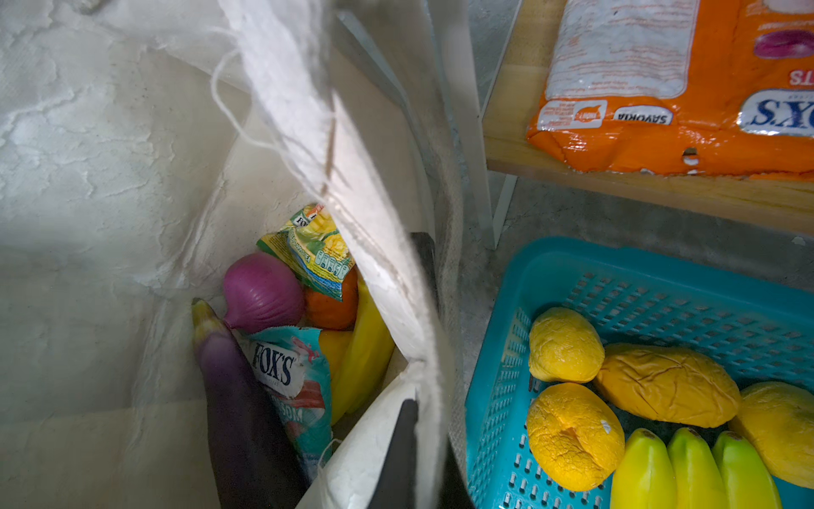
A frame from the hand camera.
the purple onion near (261,285) how wide
Roughly is fine. Reply in plain English.

The width across the purple onion near (261,285) works out to 6 cm.

Measure the straight-line distance from the yellow fruit near (575,428) to the purple onion near (261,285). Roughly is fine. Reply in plain English.

The yellow fruit near (575,428) and the purple onion near (261,285) are 26 cm apart.

In terms of depth, which comes first from the camera: the purple onion near (261,285) or the yellow fruit near (575,428)? Reply in plain English.

Between the yellow fruit near (575,428) and the purple onion near (261,285), the nearer to the camera turns out to be the yellow fruit.

